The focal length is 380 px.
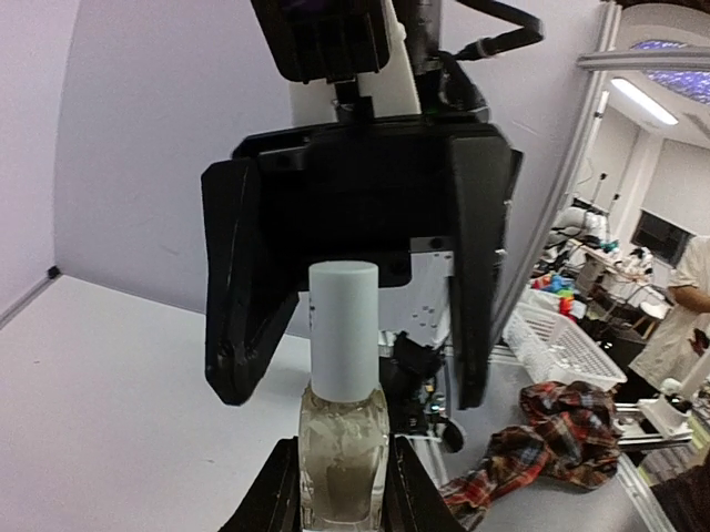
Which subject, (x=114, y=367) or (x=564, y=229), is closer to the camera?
(x=114, y=367)

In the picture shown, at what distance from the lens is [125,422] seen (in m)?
0.441

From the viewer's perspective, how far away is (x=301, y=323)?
2.602ft

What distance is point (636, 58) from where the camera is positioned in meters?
0.456

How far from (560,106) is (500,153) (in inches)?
28.71

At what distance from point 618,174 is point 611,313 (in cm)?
233.9

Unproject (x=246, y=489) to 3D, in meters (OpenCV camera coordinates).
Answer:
(-0.128, 0.299, 0.417)

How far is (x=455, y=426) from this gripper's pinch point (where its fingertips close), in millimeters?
614

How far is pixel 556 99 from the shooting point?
2.118 feet

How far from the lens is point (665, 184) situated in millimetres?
3587

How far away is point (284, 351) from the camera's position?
2.352 feet

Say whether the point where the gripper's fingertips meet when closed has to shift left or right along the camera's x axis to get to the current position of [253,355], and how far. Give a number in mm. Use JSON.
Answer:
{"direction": "left", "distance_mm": 29}

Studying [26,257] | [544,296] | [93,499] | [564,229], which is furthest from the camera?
[564,229]

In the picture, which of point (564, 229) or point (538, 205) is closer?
point (538, 205)

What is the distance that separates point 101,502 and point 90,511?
0.020 m

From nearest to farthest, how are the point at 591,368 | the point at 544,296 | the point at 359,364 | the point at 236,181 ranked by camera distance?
the point at 359,364, the point at 236,181, the point at 591,368, the point at 544,296

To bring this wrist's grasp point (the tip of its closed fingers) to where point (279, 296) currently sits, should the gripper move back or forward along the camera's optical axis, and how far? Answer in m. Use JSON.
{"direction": "forward", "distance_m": 0.050}

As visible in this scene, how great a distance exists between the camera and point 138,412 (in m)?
0.467

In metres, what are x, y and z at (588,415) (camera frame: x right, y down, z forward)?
(0.463, 0.298, 0.576)

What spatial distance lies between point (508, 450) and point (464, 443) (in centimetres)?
9.0

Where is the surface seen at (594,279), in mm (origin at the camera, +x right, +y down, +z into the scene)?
(2077, 175, 2691)

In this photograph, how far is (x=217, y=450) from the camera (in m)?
0.460

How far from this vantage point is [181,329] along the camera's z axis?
67.7 centimetres

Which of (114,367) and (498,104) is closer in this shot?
(114,367)

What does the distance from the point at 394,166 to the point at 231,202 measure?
5.6cm

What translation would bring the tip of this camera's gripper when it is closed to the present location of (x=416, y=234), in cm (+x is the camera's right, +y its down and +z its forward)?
(2.7, -6.1, 5.2)

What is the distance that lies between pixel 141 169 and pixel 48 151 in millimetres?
227
